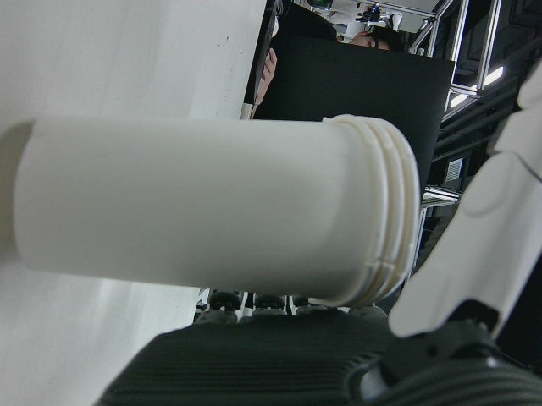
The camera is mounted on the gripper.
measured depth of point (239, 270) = 12.4 centimetres.
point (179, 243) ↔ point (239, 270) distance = 2.6 centimetres.
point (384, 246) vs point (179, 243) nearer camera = Point (384, 246).
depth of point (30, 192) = 13.0 centimetres.
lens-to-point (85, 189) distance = 13.0 centimetres.
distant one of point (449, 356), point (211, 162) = Point (211, 162).
